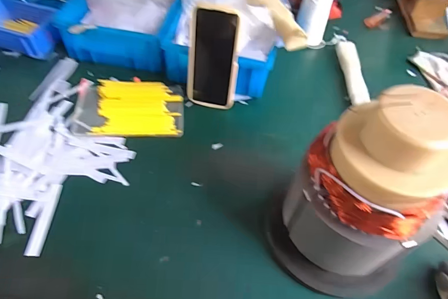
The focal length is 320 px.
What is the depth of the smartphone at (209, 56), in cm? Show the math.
Edge pixels: (217, 5), (211, 108)
Real span across the line of sight ~ 17.5 cm
Span in pixels = sqrt((217 - 211)**2 + (108 - 5)**2) = 103 px
Depth = focal length * real span / span in pixels = 320 * 17.5 / 103 = 54.4 cm
